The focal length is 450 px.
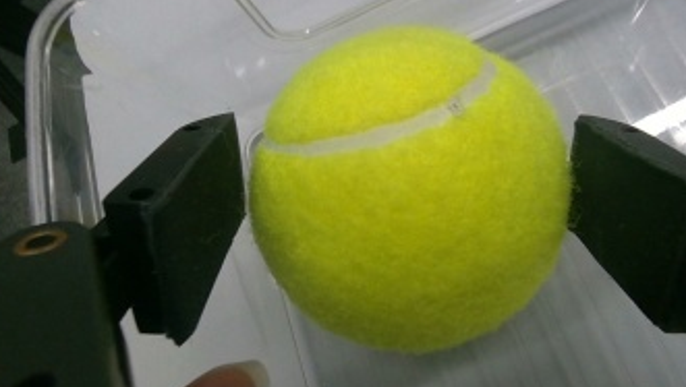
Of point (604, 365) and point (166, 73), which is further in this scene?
point (166, 73)

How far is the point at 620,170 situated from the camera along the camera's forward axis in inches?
3.27

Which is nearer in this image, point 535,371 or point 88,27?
point 535,371

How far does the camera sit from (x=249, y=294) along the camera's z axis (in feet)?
0.48

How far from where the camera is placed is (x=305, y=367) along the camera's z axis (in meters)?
0.14

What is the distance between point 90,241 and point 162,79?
127 mm

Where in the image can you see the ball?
[407,183]

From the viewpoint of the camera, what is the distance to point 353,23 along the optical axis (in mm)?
153

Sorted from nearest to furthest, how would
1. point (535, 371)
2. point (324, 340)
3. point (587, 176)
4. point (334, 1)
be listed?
point (587, 176)
point (535, 371)
point (324, 340)
point (334, 1)

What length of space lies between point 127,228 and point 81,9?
18.2cm

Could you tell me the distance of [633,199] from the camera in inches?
3.17

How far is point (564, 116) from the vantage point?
4.95 inches

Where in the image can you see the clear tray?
(50,58)

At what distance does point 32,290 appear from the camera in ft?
0.21

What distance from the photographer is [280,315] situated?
142mm

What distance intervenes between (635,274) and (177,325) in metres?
0.08

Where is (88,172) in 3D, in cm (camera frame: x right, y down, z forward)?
(-9.7, -0.8, 17.8)

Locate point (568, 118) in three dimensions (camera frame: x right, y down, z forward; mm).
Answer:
(66, -22, 125)

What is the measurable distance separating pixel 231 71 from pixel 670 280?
0.503 feet
